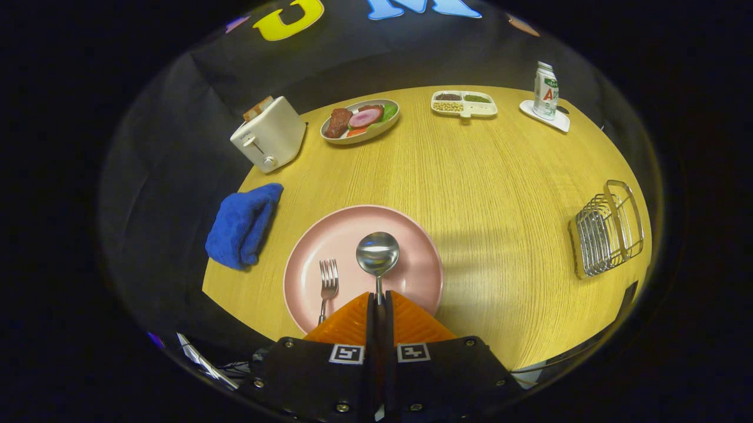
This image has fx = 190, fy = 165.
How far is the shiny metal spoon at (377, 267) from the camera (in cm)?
16.4
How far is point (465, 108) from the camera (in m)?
0.320
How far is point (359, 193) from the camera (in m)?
0.280
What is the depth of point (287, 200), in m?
0.324
